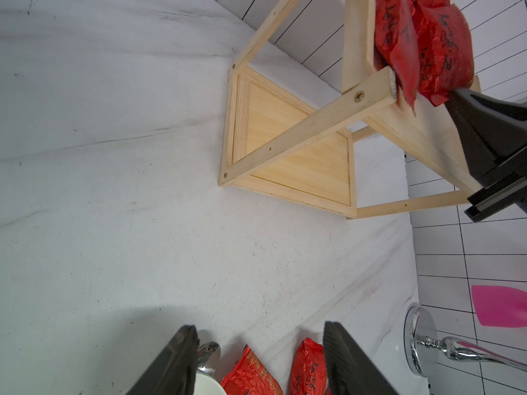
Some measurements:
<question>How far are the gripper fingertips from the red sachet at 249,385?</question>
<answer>0.235 m</answer>
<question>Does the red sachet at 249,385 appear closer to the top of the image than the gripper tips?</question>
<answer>no</answer>
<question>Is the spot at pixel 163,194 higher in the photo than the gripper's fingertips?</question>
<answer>yes</answer>
